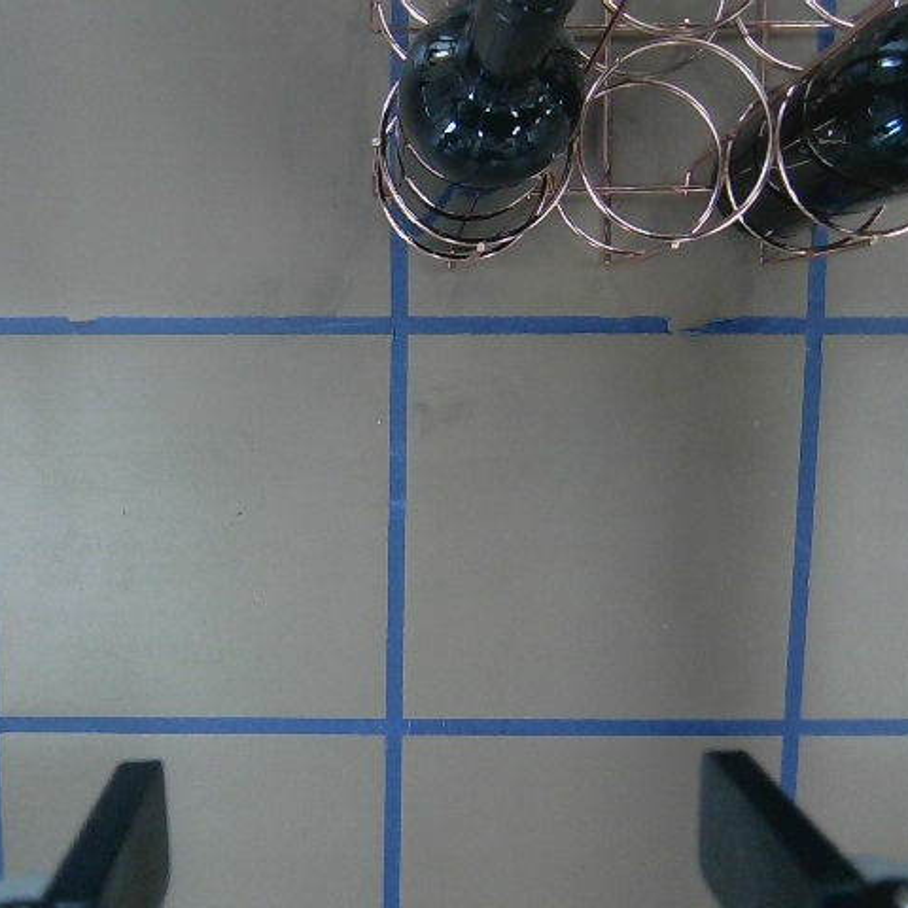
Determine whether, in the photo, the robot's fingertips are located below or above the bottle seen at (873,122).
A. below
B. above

A.

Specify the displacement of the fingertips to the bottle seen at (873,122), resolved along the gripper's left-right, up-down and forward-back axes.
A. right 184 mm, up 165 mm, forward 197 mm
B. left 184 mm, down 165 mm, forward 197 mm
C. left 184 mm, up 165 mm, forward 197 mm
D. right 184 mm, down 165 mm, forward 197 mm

A.

